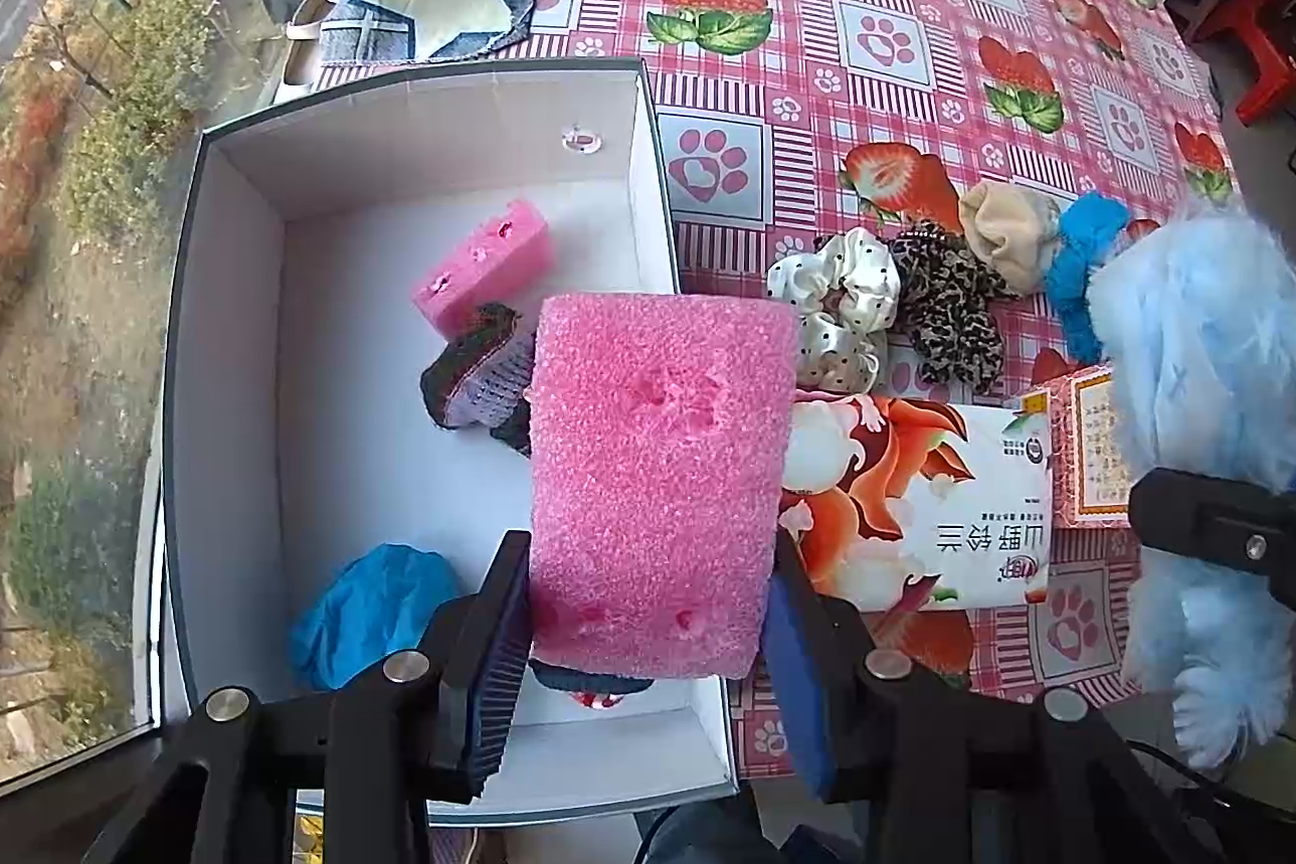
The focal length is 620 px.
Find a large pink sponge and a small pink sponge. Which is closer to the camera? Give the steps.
Large pink sponge: at (654, 482), depth ≈ 10.2 cm
Small pink sponge: at (484, 260), depth ≈ 26.2 cm
Compare the depths: 10.2 < 26.2
Closer to the camera: large pink sponge
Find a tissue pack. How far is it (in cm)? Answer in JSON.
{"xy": [920, 502], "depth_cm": 23.7}
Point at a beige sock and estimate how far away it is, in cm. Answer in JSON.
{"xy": [1005, 224], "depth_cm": 30.3}
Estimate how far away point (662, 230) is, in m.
0.22
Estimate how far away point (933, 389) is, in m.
0.32
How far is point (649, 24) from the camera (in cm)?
34.4
